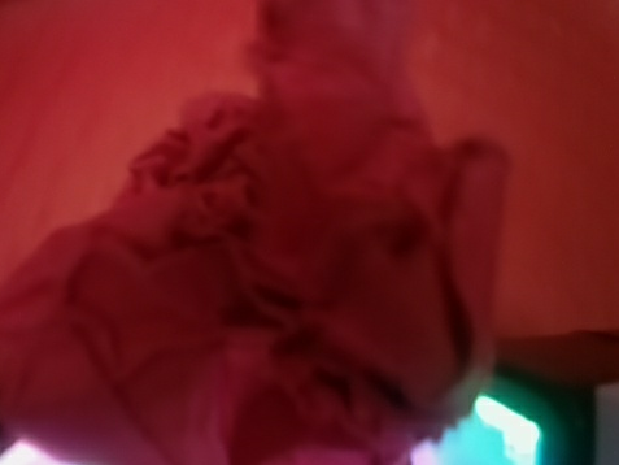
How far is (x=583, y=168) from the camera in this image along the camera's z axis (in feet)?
0.314

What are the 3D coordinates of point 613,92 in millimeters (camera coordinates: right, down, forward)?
(69, -32, 99)

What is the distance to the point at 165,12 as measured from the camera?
0.265ft

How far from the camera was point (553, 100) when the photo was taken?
0.096 metres

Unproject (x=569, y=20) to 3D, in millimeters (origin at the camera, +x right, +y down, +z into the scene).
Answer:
(59, -48, 99)

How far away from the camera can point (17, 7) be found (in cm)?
7.5

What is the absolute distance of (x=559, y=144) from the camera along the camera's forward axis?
95mm

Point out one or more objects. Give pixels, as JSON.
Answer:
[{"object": "red paper", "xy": [257, 276]}]

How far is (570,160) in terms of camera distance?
0.312ft

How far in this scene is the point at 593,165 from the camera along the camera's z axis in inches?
3.79

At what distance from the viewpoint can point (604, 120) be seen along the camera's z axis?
0.322 feet
